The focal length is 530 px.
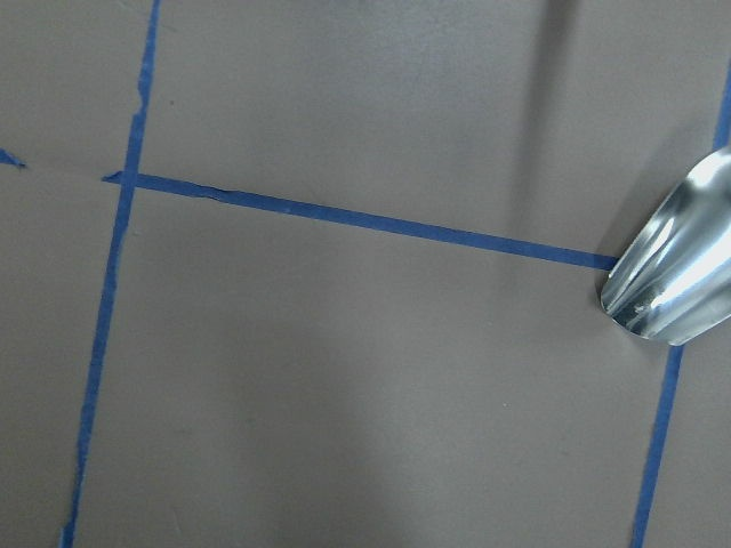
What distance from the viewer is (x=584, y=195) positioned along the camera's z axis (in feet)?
1.206

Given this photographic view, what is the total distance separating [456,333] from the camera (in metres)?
0.372

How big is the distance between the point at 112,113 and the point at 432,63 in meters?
0.225

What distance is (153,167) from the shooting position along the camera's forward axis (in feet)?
1.212

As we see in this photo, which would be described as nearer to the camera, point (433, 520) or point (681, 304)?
point (681, 304)

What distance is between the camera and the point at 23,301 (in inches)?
14.71

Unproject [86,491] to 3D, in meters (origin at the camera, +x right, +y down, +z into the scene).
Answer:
(-0.202, 0.158, 0.379)

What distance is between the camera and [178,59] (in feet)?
1.202

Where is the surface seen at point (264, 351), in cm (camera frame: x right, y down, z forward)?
(-7.3, 5.6, 37.4)

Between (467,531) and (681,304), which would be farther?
(467,531)

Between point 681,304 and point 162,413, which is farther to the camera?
point 162,413

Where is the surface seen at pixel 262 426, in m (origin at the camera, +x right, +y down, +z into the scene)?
(-0.075, 0.110, 0.376)

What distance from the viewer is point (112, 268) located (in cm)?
37.3

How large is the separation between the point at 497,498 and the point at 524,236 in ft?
0.614

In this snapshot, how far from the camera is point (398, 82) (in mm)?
366

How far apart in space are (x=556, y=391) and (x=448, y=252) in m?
0.124

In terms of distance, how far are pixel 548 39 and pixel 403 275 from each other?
191 millimetres

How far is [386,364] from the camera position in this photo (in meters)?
0.374

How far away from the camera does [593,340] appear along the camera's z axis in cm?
37.2

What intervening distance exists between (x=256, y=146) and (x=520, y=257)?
0.656 ft

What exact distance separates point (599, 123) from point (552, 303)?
12.8cm
